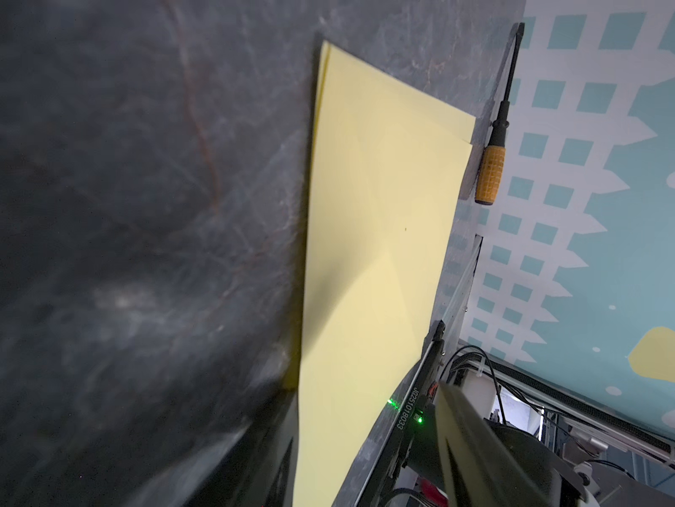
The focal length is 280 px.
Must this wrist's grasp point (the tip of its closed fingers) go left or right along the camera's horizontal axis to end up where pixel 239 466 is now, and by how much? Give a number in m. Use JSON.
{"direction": "left", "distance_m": 0.030}

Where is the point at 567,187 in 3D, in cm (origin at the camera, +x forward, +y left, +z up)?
(36.4, -31.9, 8.6)

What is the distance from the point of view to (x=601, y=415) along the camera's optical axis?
1.620ft

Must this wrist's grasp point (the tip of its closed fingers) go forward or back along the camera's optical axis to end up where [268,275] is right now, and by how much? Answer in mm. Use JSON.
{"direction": "back", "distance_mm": 21}

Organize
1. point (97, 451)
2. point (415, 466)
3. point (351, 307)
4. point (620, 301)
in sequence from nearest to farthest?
point (97, 451), point (351, 307), point (415, 466), point (620, 301)

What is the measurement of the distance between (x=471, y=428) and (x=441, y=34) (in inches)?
5.52

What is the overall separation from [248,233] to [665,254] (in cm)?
52.1

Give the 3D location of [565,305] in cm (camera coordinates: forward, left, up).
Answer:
(44.5, -38.4, -8.1)

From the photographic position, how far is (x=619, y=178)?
324 mm

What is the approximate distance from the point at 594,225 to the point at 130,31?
1.663 feet

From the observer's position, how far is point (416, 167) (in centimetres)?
13.5

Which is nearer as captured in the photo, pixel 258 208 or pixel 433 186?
pixel 258 208

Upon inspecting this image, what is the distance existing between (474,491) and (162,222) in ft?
0.272

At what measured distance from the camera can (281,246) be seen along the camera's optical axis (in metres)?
0.076

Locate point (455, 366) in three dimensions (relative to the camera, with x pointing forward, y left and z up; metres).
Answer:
(0.606, -0.262, -0.232)

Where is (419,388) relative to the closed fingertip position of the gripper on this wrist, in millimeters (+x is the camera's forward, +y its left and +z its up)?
(209, -81, -89)

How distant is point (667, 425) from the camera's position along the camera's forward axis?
44.3 cm

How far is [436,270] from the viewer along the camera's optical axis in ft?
0.769

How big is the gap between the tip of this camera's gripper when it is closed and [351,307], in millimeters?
36

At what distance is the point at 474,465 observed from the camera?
62mm

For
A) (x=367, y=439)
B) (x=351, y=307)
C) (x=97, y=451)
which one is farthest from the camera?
(x=367, y=439)

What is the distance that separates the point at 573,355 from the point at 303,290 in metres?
0.611

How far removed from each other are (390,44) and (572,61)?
14.29 inches

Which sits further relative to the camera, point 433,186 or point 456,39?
point 433,186

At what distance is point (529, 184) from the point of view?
390 millimetres

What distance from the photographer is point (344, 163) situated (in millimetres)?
88
